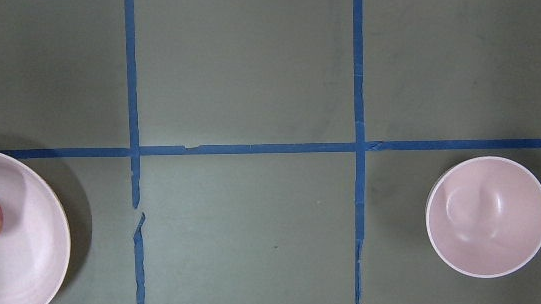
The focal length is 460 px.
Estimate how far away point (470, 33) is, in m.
0.49
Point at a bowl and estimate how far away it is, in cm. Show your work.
Pixel: (486, 210)
Edge pixels: (487, 156), (487, 277)
Apparent size = 277 - 156 = 121 px
True size ≈ 12.5 cm
Depth = focal length × true size / apparent size = 460 × 12.5 / 121 = 47.5 cm
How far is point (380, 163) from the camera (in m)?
0.50
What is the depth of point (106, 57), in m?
0.49
